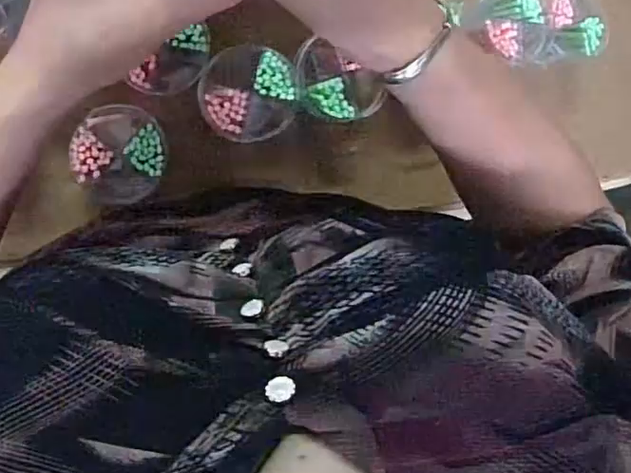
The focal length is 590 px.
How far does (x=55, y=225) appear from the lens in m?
0.397

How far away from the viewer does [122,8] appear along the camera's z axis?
19.5 centimetres

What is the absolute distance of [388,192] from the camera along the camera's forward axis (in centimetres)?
50.1

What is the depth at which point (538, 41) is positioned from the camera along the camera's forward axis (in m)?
0.422

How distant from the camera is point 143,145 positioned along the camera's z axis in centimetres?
35.6

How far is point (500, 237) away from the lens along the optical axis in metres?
0.317

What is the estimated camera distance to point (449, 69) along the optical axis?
24.8 centimetres
